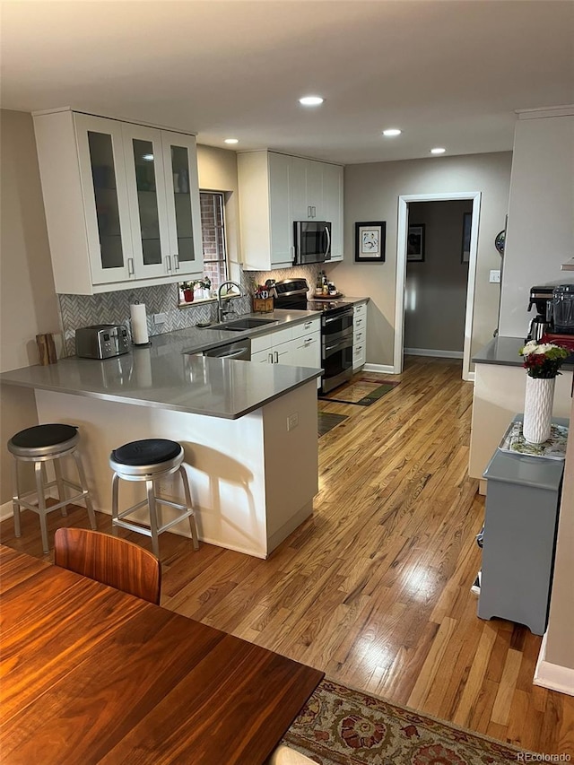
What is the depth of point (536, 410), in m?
2.535
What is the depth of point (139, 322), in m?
3.926
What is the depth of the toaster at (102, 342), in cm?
354.1
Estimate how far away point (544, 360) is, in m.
2.477
